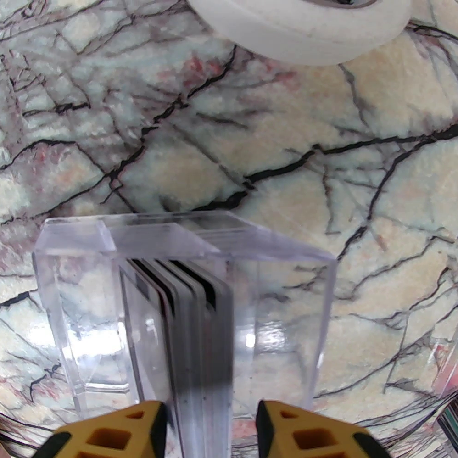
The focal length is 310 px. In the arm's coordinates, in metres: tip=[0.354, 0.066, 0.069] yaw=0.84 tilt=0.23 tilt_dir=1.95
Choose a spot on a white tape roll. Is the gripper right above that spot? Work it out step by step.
White tape roll: at (297, 31)
Going straight down, the gripper lands at: (222, 390)
Gap right in the image ≈ 0.034 m
Gap up in the image ≈ 0.121 m
Image right, in the arm's axes = (cos(yaw), sin(yaw)) = (cos(0.84), sin(0.84)) = (0.667, 0.745)
Image up, in the arm's axes = (-sin(yaw), cos(yaw)) = (-0.745, 0.667)
Move = gap right * image right + gap up * image up = 0.034 * (0.667, 0.745) + 0.121 * (-0.745, 0.667) = (-0.067, 0.106) m
Target = tip + move = (0.354, 0.066) + (-0.067, 0.106) = (0.287, 0.172) m
Distance to move = sqrt((-0.067)^2 + 0.106^2) = 0.125 m
Lined up (within 0.02 m)? 0.125 >= 0.02, so no
